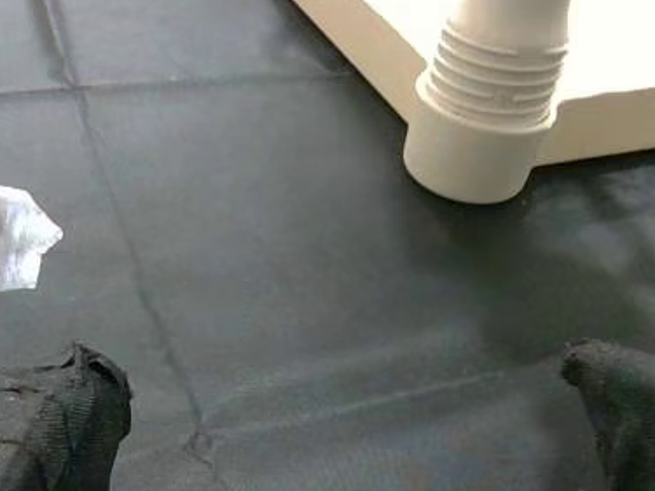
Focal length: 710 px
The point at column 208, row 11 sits 38.5 centimetres from the camera.
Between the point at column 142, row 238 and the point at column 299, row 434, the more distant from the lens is the point at column 142, row 238.
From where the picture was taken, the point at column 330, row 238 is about 25.6 centimetres away.
